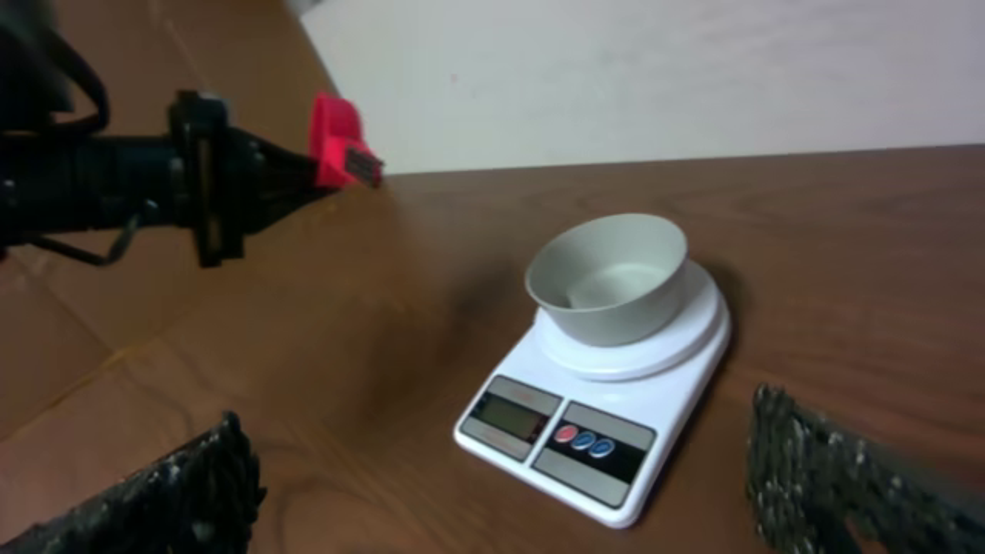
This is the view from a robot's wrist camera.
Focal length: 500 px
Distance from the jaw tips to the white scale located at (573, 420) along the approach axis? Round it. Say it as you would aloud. twenty centimetres
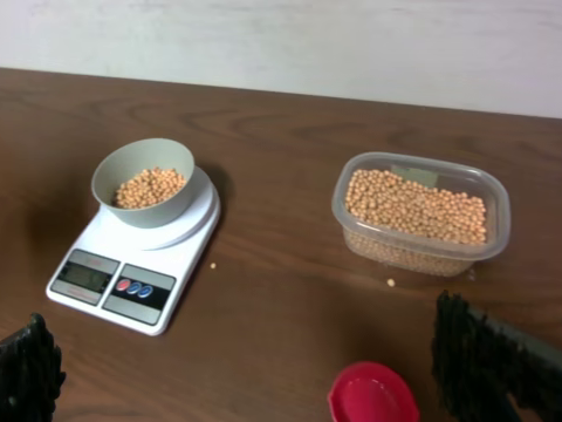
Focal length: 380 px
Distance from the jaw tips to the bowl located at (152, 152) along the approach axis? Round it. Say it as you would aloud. thirty-nine centimetres
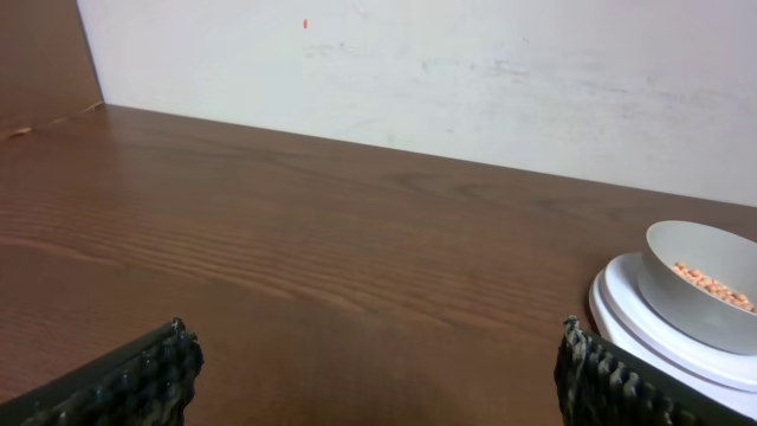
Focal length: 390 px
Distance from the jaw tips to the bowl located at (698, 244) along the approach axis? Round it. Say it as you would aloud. twenty-two centimetres
